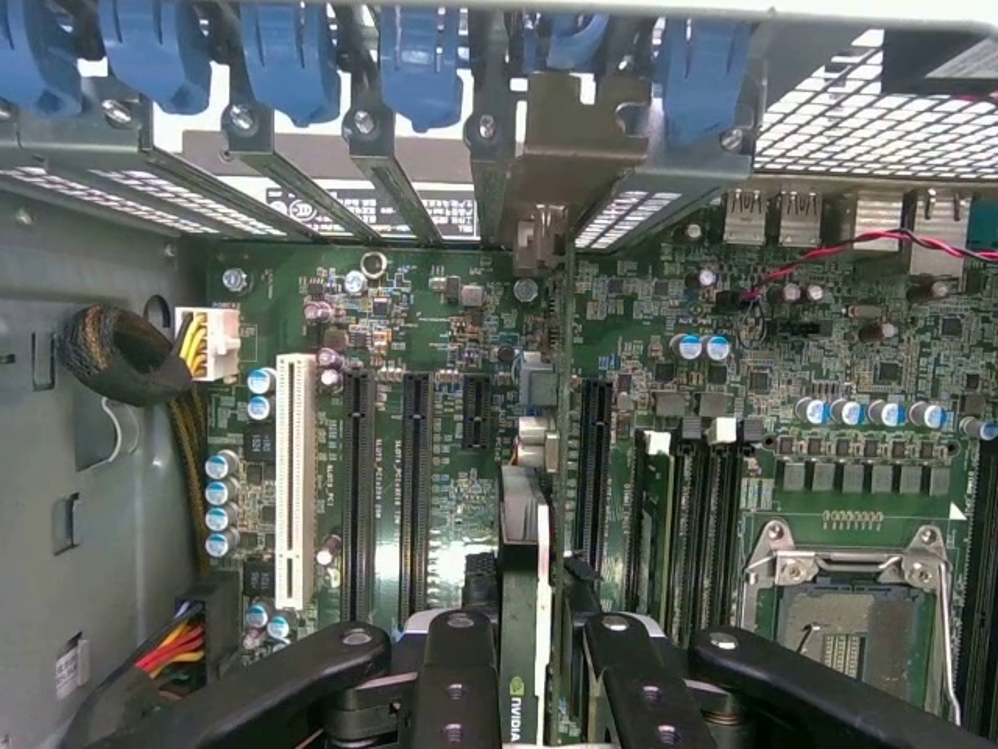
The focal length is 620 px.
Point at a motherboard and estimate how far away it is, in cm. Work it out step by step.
Position in the image: (753, 453)
Edges: (209, 413), (976, 476)
Size in pixels = sqrt((976 - 209)^2 + (476 - 413)^2) = 770 px
Actual size: about 27.3 cm
Distance from the camera = focal length * actual size / size in pixels = 620 * 27.3 / 770 = 22.0 cm
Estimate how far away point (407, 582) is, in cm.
21.8
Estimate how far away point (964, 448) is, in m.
0.217
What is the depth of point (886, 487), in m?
0.213
